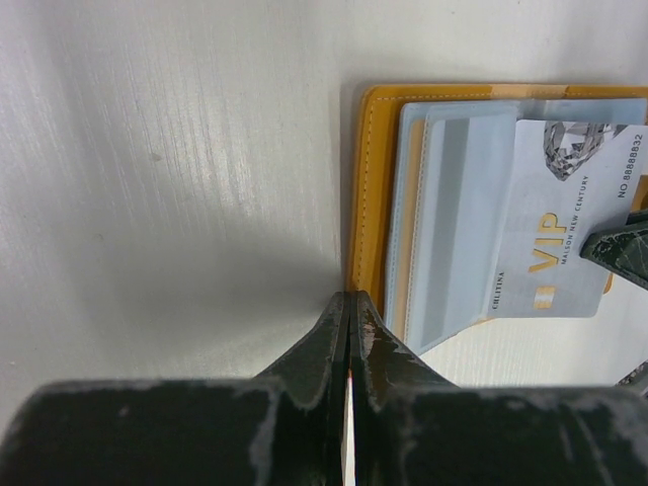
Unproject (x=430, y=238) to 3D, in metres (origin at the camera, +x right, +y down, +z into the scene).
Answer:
(0.037, -0.002, 0.149)

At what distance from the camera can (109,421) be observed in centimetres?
3.3

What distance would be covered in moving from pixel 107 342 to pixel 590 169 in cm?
17.3

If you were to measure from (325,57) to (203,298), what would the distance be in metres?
0.074

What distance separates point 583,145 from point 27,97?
6.70 inches

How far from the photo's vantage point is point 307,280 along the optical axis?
0.460 feet

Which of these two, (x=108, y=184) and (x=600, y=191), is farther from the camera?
(x=600, y=191)

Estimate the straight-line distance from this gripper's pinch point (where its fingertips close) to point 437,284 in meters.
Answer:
0.035

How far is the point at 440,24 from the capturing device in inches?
5.33

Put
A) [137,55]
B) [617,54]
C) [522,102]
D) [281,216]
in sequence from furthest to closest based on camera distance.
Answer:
[617,54]
[522,102]
[281,216]
[137,55]

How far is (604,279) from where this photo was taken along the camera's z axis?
0.181 meters

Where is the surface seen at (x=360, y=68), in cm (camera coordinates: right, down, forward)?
(1.1, -5.1, 12.6)

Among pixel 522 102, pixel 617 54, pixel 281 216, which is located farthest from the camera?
pixel 617 54

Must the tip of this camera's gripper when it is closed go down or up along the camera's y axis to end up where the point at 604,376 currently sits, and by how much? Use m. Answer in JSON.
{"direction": "down", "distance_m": 0.080}

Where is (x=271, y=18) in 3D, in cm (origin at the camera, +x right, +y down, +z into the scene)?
(-1.3, -5.6, 11.0)

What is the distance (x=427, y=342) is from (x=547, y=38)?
126 millimetres

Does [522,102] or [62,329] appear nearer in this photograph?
[62,329]

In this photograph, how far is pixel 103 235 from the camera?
0.106m

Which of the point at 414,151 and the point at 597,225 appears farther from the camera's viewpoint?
the point at 597,225

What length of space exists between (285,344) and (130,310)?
1.95 inches

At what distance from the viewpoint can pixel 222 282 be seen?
0.126 metres

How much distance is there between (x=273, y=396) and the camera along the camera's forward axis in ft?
0.112

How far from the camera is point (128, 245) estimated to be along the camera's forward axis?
0.360 feet

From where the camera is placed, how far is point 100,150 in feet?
0.329

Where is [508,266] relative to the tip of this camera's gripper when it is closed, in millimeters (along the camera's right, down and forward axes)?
(67, -9, 25)

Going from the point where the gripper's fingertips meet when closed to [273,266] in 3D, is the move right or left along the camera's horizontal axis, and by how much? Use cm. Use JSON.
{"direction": "left", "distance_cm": 2.4}
